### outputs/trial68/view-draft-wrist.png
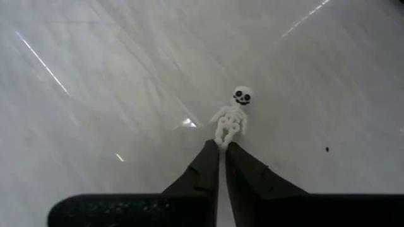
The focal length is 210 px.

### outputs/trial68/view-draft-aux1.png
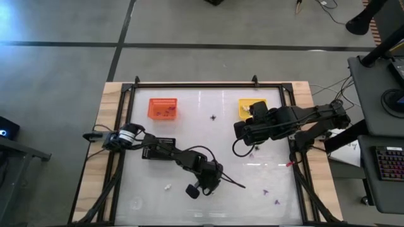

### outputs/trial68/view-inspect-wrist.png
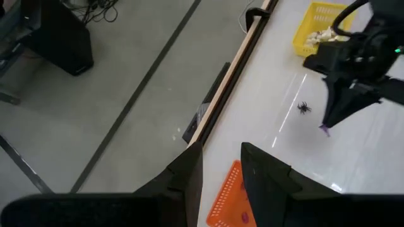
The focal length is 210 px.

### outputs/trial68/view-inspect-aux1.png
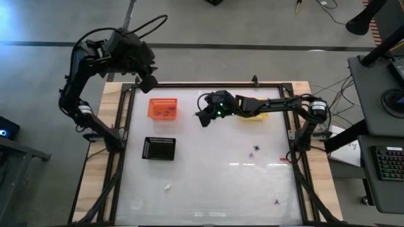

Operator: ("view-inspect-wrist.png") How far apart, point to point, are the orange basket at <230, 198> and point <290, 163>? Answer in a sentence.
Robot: The orange basket at <230, 198> and point <290, 163> sit about 6.5 inches from each other.
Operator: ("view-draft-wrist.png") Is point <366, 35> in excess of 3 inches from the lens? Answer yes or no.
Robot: yes
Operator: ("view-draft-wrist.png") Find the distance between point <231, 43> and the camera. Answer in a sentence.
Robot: Point <231, 43> lies at roughly 4.5 inches from the camera.
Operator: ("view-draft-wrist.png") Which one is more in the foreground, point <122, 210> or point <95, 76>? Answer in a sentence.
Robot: Weighing point <122, 210> against point <95, 76> for camera distance, the nearer is point <122, 210>.
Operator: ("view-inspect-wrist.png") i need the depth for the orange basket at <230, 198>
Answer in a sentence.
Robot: The orange basket at <230, 198> appears at a camera distance of 19.2 inches.
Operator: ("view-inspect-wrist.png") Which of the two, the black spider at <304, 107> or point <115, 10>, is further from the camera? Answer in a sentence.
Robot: Of the two, the black spider at <304, 107> and point <115, 10>, the farther is point <115, 10>.
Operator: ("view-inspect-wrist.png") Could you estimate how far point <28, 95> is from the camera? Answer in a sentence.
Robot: Point <28, 95> lies at roughly 92.6 inches from the camera.
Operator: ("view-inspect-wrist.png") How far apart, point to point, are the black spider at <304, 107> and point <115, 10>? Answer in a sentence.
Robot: The distance of the black spider at <304, 107> from point <115, 10> is about 105.9 inches.
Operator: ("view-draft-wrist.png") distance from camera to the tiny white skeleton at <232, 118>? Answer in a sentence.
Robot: Looking through the camera, the tiny white skeleton at <232, 118> is about 4.2 inches away.
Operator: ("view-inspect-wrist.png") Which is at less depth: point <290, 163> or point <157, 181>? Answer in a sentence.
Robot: Measured from the camera, the closer of point <290, 163> and point <157, 181> is point <157, 181>.
